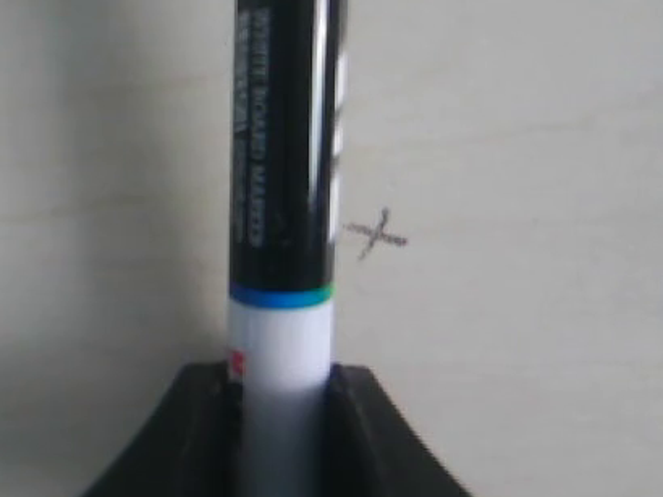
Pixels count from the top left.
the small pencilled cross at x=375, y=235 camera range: 127 mm.
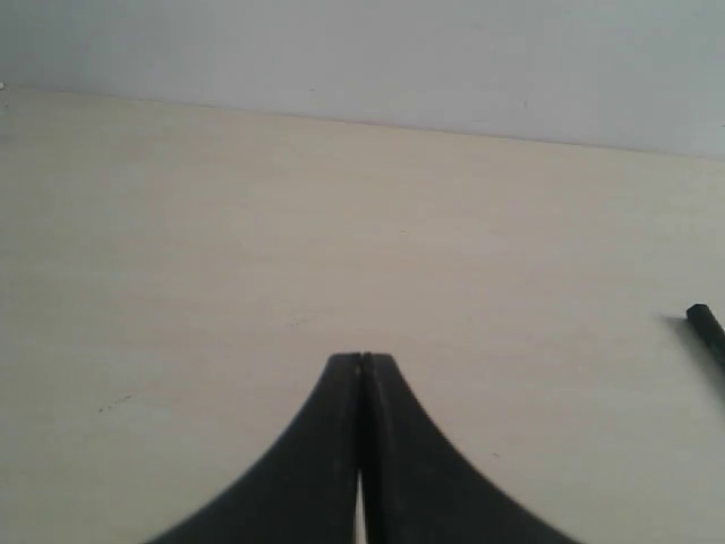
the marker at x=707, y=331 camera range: 413 mm.
